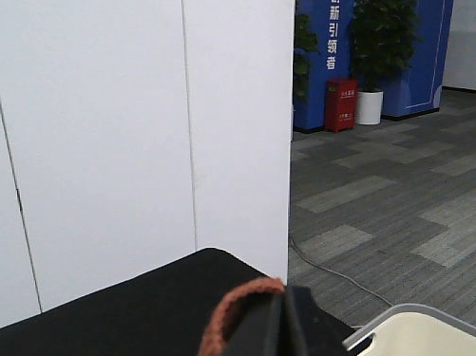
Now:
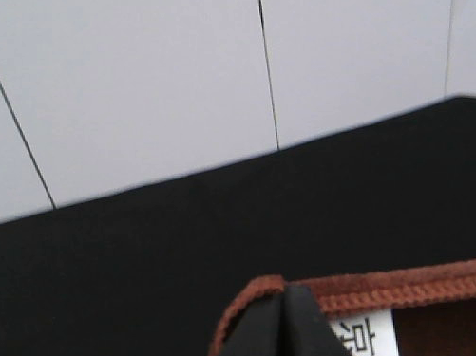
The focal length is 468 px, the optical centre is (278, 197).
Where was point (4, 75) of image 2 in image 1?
out of view
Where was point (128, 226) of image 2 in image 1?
out of view
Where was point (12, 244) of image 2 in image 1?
out of view
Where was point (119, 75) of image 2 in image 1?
out of view
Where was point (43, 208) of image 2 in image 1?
out of view
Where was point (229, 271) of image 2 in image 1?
out of view
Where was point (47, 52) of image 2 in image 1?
out of view
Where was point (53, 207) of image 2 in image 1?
out of view
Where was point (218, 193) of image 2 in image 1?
out of view
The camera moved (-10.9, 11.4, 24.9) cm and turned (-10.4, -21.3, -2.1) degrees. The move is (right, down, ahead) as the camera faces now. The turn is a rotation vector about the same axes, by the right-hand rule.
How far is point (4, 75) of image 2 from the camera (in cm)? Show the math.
Match in image 1: out of view, so can't triangulate
Depth by eye ≈ 67.0 cm
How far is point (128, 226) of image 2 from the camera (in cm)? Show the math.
Match in image 1: out of view, so can't triangulate
Depth by eye ≈ 68.5 cm
